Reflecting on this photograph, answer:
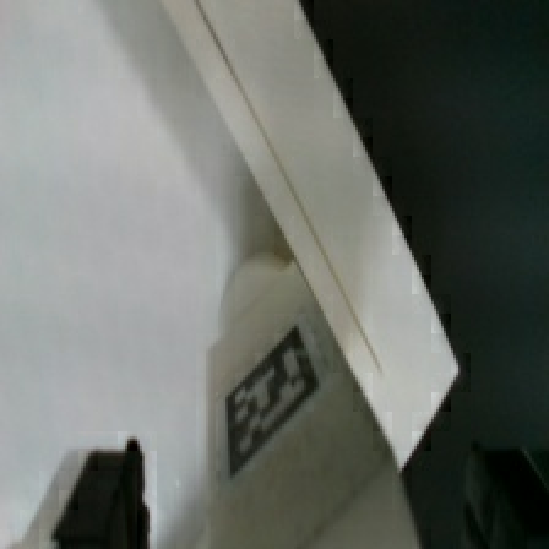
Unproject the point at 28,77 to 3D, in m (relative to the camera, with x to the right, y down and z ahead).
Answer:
(-0.076, -0.033, 0.117)

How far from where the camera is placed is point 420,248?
0.15 m

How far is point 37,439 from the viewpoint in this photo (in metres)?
0.13

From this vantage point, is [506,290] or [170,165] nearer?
[170,165]

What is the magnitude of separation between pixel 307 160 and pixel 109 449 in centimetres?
9.0

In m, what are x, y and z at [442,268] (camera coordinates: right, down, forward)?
(0.065, 0.000, 0.154)

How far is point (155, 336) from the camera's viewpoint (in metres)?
0.13

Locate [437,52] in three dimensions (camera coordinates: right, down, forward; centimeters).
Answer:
(5.8, -4.5, 14.1)

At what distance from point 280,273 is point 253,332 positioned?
22 mm

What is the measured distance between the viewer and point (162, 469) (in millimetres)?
142

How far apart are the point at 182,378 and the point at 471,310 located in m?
0.12

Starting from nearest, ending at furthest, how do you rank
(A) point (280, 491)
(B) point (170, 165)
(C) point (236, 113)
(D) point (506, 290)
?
1. (A) point (280, 491)
2. (C) point (236, 113)
3. (B) point (170, 165)
4. (D) point (506, 290)

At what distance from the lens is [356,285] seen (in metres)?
0.12

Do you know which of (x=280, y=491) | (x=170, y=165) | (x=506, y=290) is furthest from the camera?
(x=506, y=290)

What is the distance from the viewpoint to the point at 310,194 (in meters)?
0.11

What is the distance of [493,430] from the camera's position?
17.0 cm

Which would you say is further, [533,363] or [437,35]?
[533,363]

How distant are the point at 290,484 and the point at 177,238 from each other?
0.08 m

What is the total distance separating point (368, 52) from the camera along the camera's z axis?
0.14 meters

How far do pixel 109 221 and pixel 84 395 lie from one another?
1.40 inches

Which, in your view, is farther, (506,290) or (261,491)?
(506,290)

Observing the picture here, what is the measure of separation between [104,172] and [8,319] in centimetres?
4.1

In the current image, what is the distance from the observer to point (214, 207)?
13.2 cm
